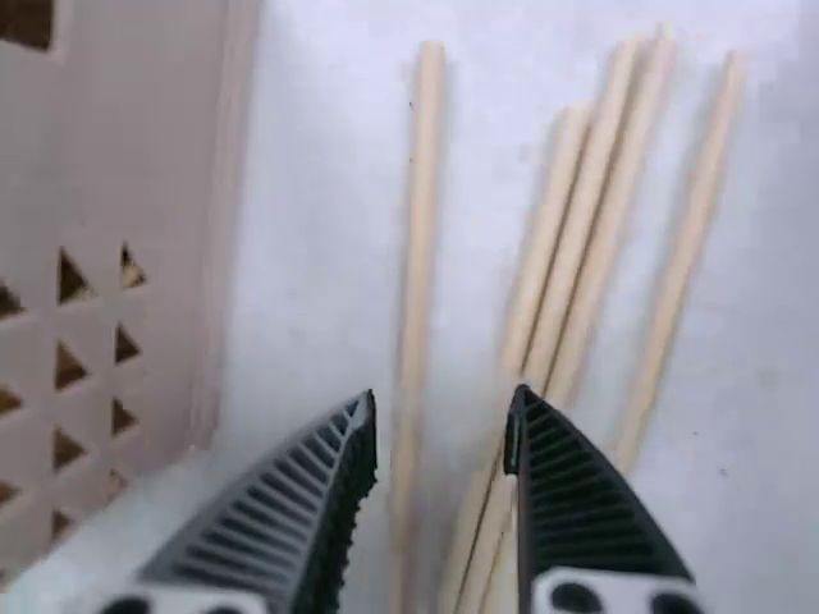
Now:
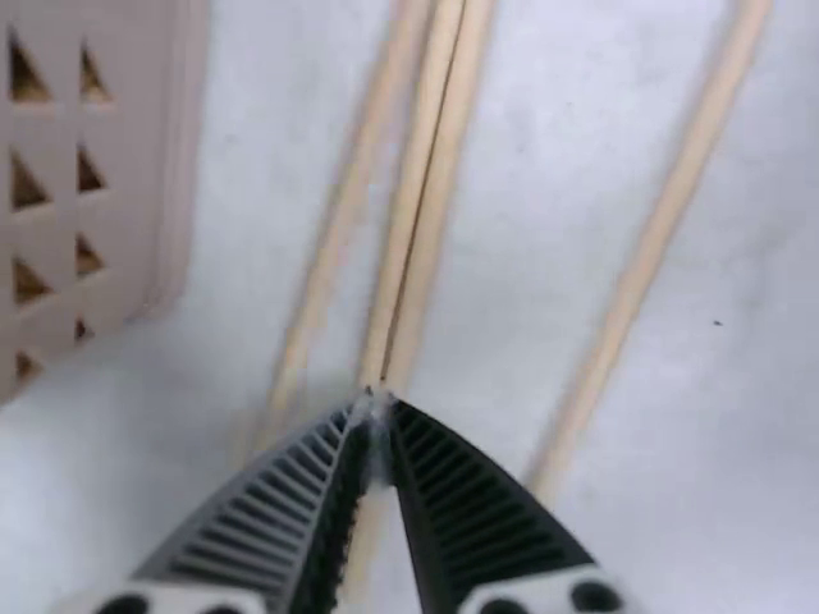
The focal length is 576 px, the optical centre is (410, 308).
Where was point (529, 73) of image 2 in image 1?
[500, 227]
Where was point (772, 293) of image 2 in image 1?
[760, 422]
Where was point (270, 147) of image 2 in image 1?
[283, 295]
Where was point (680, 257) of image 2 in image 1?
[661, 387]
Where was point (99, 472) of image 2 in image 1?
hidden
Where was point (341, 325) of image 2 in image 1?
hidden
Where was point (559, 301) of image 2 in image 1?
hidden
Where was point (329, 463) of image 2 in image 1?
on the gripper
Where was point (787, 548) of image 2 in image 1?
out of view
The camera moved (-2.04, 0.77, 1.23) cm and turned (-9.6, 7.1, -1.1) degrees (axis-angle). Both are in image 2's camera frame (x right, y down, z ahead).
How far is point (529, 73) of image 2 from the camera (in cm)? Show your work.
In image 1: (500, 227)
Lens distortion: small
Corrected for the turn = (500, 227) rotated by (9.6, -7.1, 1.1) degrees = (432, 128)
Parallax in x = 432 - 529 = -97 px
Pixels from centre = 432 - 410 = 22 px
Depth = (focal length * move right - pixels from centre * move ahead) / parallax = (576 * (-2.04) - 22 * 1.23) / (-97) = (-1175.04 - 27.06) / (-97) = -1202.1 / (-97) = 12.4 cm
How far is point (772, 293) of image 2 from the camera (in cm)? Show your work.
In image 1: (760, 422)
Lens distortion: small
Corrected for the turn = (760, 422) rotated by (9.6, -7.1, 1.1) degrees = (662, 325)
Parallax in x = 662 - 772 = -110 px
Pixels from centre = 662 - 410 = 252 px
Depth = (focal length * move right - pixels from centre * move ahead) / parallax = (576 * (-2.04) - 252 * 1.23) / (-110) = (-1175.04 - 309.96) / (-110) = -1485 / (-110) = 13.5 cm
